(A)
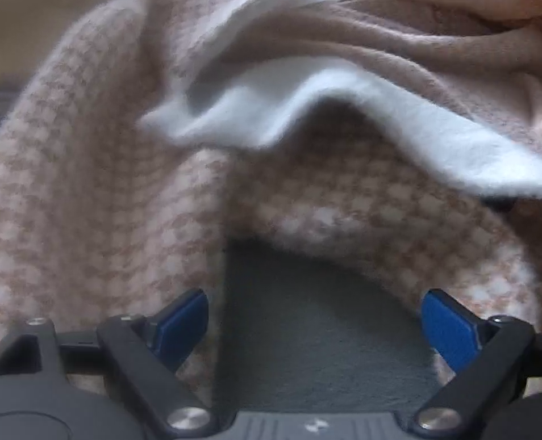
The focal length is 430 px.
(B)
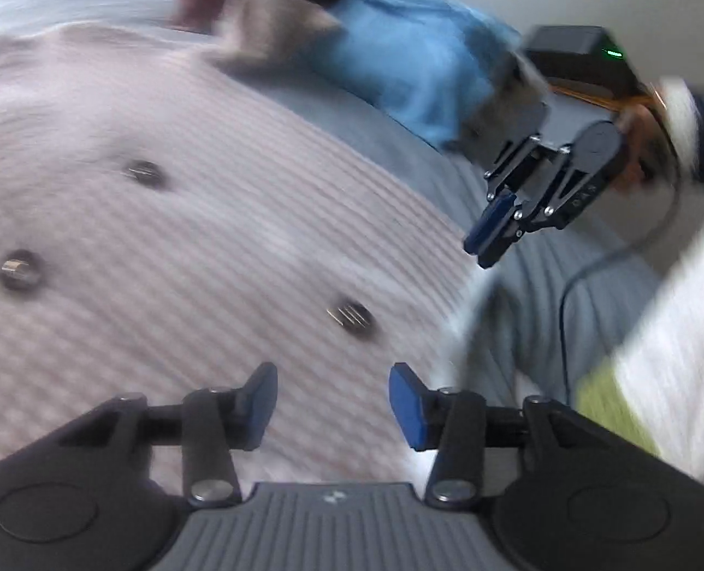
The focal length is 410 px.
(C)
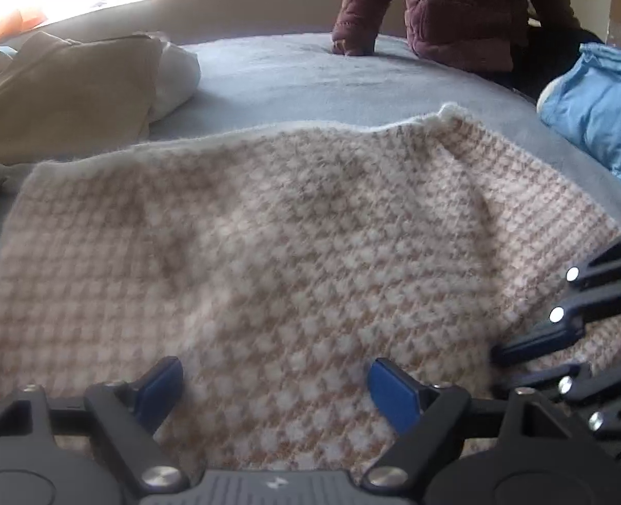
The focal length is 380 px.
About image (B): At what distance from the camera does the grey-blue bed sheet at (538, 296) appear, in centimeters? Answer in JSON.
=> {"value_cm": 42.5}
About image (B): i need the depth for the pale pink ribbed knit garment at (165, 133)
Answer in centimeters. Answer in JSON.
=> {"value_cm": 30.3}
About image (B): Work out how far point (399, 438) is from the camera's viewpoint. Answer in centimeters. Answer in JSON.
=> {"value_cm": 22.1}
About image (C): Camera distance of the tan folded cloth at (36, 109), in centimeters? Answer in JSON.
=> {"value_cm": 34.6}
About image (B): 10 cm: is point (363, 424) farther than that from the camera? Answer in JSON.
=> {"value": true}
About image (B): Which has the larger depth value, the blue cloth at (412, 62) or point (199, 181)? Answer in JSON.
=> {"value": "blue cloth at (412, 62)"}
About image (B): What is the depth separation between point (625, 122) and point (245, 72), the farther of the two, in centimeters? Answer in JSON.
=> {"value_cm": 24.3}
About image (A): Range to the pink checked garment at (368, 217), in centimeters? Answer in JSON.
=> {"value_cm": 16.4}
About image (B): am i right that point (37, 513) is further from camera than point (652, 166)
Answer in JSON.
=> {"value": false}
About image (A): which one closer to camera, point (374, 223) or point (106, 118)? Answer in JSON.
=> {"value": "point (374, 223)"}
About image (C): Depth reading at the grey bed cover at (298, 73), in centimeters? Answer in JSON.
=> {"value_cm": 60.2}
